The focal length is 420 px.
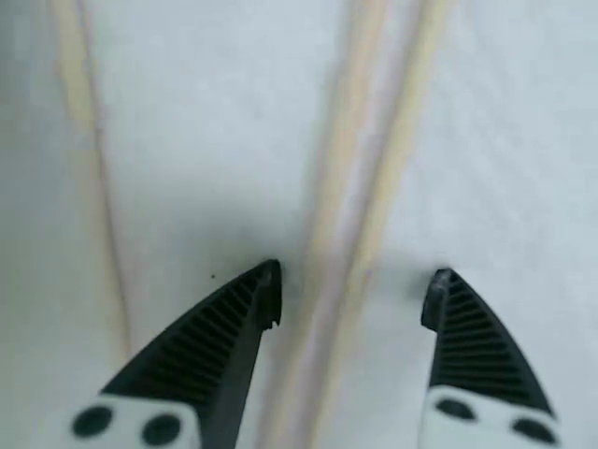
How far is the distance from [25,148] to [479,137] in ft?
0.379

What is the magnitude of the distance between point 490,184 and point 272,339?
0.079 m

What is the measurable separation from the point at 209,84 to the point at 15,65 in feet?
0.153

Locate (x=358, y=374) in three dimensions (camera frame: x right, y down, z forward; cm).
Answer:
(1.7, 4.9, 13.9)

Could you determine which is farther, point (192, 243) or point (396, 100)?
point (192, 243)

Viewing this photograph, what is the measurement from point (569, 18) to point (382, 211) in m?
0.060

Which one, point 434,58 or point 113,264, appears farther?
point 113,264

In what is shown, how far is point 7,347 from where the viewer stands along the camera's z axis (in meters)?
0.140

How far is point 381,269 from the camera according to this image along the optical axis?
12.1 cm

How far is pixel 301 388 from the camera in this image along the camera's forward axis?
0.143 meters

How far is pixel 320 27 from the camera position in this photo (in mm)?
95

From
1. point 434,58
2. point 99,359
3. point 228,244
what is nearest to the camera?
point 434,58

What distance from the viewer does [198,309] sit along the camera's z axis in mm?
101

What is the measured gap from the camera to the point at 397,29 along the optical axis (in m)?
0.094

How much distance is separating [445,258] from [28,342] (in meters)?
0.136

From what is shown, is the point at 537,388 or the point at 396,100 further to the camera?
the point at 396,100

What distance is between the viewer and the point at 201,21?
95 millimetres

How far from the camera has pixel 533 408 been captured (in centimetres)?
7.7

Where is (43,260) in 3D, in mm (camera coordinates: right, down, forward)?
(-78, 11, 125)

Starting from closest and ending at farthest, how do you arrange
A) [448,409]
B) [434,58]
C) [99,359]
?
[448,409]
[434,58]
[99,359]

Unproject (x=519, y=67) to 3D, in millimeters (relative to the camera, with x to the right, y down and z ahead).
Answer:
(48, -36, 96)

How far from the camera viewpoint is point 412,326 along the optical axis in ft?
0.426

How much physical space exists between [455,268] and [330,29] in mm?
72
